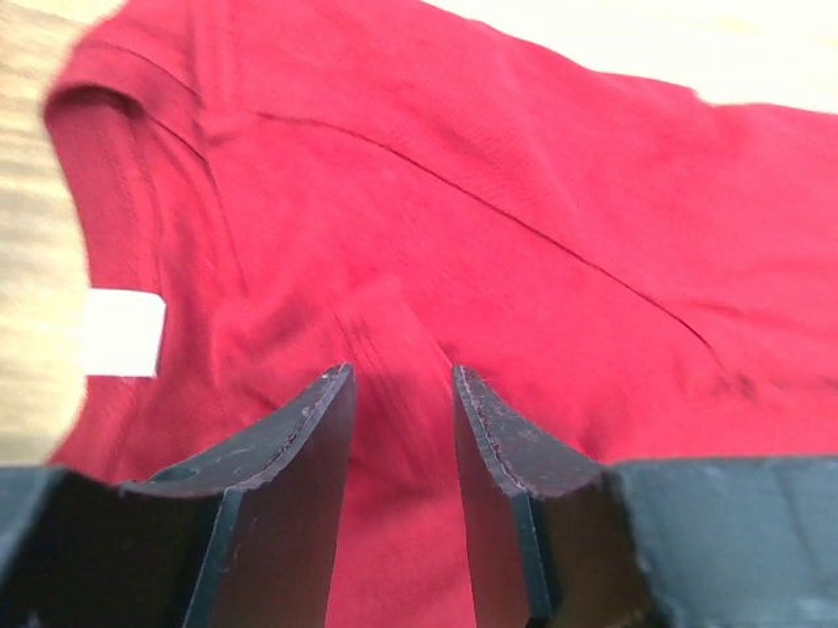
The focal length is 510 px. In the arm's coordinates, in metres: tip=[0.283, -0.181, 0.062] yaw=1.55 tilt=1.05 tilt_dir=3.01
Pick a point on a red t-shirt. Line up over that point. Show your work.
Red t-shirt: pixel (385, 186)
Going straight down, the gripper lands at: (386, 381)
Error right in the image ~ -0.002 m
Error up in the image ~ 0.075 m
Image right, in the arm's axes = (cos(yaw), sin(yaw)) = (cos(1.55), sin(1.55)) = (0.021, 1.000)
Image up, in the arm's axes = (-sin(yaw), cos(yaw)) = (-1.000, 0.021)
Move = error right * image right + error up * image up = -0.002 * (0.021, 1.000) + 0.075 * (-1.000, 0.021) = (-0.075, 0.000) m
Target = tip + move = (0.283, -0.181) + (-0.075, 0.000) = (0.208, -0.181) m
Length of the move = sqrt((-0.075)**2 + 0.000**2) = 0.075 m
Lined up before moving (within 0.02 m)? 0.075 >= 0.02, so no
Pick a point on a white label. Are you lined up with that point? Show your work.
White label: pixel (123, 319)
Going straight down, the gripper lands at: (386, 381)
Error right in the image ~ -0.087 m
Error up in the image ~ 0.019 m
Image right, in the arm's axes = (cos(yaw), sin(yaw)) = (cos(1.55), sin(1.55)) = (0.021, 1.000)
Image up, in the arm's axes = (-sin(yaw), cos(yaw)) = (-1.000, 0.021)
Move = error right * image right + error up * image up = -0.087 * (0.021, 1.000) + 0.019 * (-1.000, 0.021) = (-0.021, -0.087) m
Target = tip + move = (0.283, -0.181) + (-0.021, -0.087) = (0.262, -0.268) m
Length of the move = sqrt((-0.021)**2 + (-0.087)**2) = 0.089 m
Lined up (within 0.02 m)? 0.089 >= 0.02, so no
